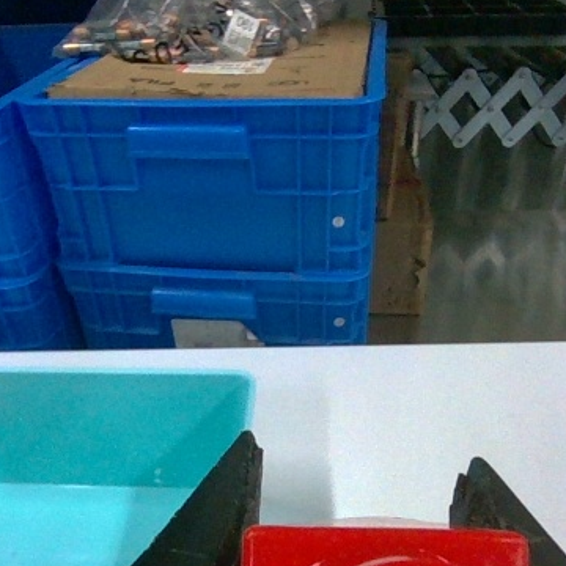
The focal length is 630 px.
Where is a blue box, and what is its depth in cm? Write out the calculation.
Pixel: (167, 183)
Endpoints: (52, 191), (376, 147)
Size in pixels = √((376 − 52)² + (191 − 147)²) = 327 px
Real size ≈ 29.9 cm
Distance = focal length × real size / size in pixels = 630 × 29.9 / 327 = 57.6 cm
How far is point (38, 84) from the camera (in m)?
0.635
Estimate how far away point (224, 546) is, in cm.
7.3
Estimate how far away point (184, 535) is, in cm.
7.4
